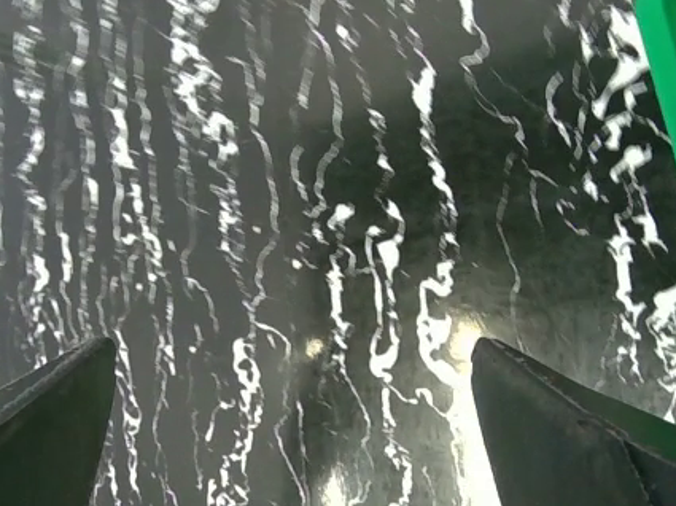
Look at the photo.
| proximity winner the point at x=250, y=422 vs the point at x=452, y=401 | point at x=452, y=401 |
| the point at x=430, y=204 depth from viewpoint (cm) | 41 |
| nearer to lens (the point at x=460, y=194 / the point at x=325, y=15) | point at x=460, y=194 |
| nearest pick (the point at x=619, y=139, the point at x=105, y=67) | point at x=619, y=139 |
